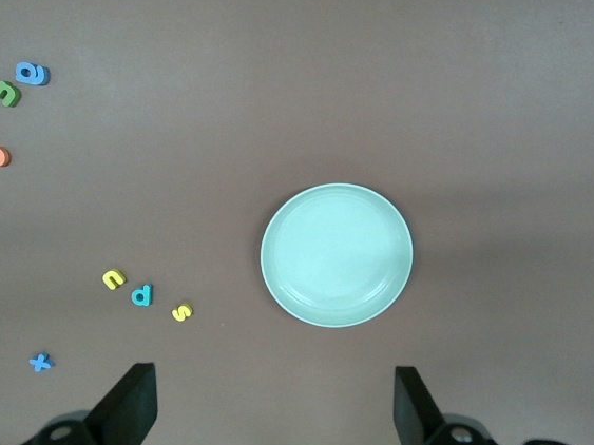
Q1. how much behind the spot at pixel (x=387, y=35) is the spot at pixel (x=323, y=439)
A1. 14.6 cm

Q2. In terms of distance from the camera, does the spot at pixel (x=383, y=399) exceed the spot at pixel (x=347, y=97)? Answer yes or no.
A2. yes

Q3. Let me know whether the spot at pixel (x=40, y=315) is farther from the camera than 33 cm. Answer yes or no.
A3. yes

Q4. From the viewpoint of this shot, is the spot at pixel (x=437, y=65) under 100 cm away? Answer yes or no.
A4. yes

